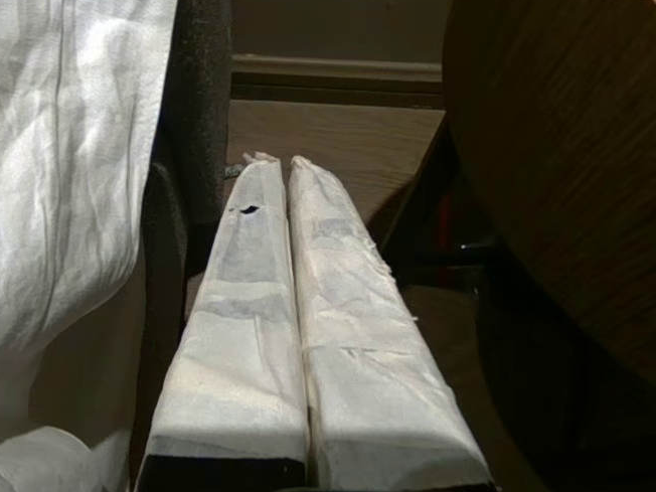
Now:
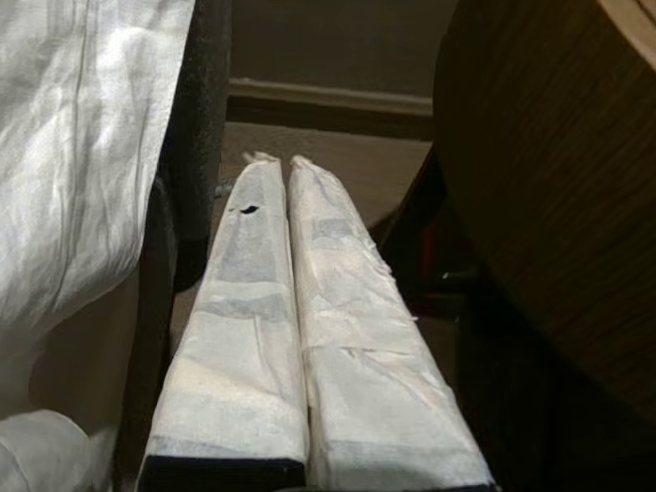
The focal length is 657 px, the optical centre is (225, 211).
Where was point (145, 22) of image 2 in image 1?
[127, 13]
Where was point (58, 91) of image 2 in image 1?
[36, 94]
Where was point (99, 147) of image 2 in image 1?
[84, 151]
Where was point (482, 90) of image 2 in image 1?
[494, 61]
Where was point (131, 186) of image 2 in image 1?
[122, 190]
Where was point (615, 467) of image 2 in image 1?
[645, 439]
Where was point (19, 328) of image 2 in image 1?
[6, 354]
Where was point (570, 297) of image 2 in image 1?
[597, 278]
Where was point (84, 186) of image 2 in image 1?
[69, 195]
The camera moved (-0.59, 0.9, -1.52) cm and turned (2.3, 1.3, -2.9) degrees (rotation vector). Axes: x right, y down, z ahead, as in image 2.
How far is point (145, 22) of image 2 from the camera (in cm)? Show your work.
Same point in image 1: (127, 13)
Lens distortion: small
Without the rotation = (127, 13) rotated by (-2.3, -1.3, 2.9) degrees = (122, 36)
Shift in x = 122 - 145 = -23 px
Pixels from centre = 122 - 225 = -103 px
Depth = (focal length * move right - pixels from centre * move ahead) / shift = (657 * (-0.59) - (-103) * (-1.52)) / (-23) = (-387.63 - 156.56) / (-23) = -544.19 / (-23) = 23.7 cm
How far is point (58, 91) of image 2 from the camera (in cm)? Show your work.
Same point in image 1: (36, 94)
Lens distortion: small
Without the rotation = (36, 94) rotated by (-2.3, -1.3, 2.9) degrees = (27, 111)
Shift in x = 27 - 58 = -31 px
Pixels from centre = 27 - 225 = -198 px
Depth = (focal length * move right - pixels from centre * move ahead) / shift = (657 * (-0.59) - (-198) * (-1.52)) / (-31) = (-387.63 - 300.96) / (-31) = -688.59 / (-31) = 22.2 cm
